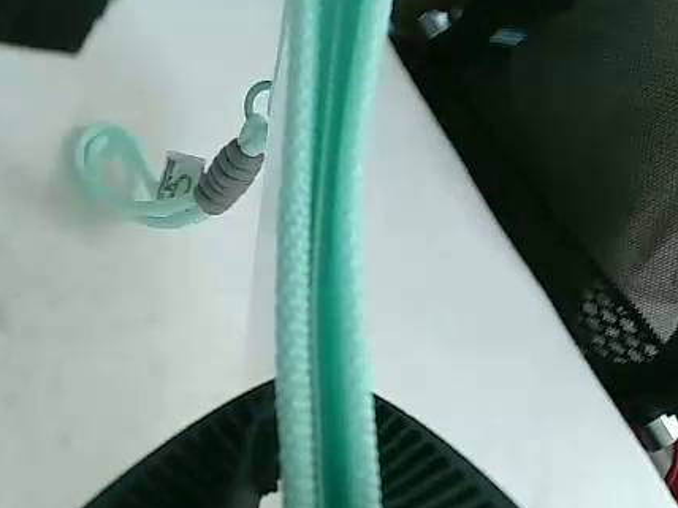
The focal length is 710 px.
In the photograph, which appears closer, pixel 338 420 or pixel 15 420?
pixel 338 420

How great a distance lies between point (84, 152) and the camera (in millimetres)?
316

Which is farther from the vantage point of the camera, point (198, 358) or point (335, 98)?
point (198, 358)

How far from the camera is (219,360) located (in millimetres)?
314

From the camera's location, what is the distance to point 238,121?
0.38m

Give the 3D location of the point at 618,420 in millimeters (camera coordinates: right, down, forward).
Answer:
(192, 115, 488)

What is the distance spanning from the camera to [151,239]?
319 mm

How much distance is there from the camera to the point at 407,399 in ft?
1.23

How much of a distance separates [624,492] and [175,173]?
35.0 centimetres

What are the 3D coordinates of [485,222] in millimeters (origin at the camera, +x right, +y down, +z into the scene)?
(99, -21, 485)

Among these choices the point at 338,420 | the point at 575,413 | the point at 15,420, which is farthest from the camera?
the point at 575,413

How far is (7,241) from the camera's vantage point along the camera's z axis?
0.912ft

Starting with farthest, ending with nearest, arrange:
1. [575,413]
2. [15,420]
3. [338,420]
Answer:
[575,413] → [15,420] → [338,420]

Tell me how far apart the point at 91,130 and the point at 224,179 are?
2.74 inches

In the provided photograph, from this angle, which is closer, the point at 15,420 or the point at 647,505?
the point at 15,420

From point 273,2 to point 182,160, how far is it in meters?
0.16

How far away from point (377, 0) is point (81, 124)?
0.24 metres

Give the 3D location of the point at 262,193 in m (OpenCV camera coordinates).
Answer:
(-0.040, -0.031, 0.371)

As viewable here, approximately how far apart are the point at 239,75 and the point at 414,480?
33.0cm

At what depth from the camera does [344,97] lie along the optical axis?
0.363 ft

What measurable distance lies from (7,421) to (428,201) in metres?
0.28

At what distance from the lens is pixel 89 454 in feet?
0.86

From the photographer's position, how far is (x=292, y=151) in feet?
0.36
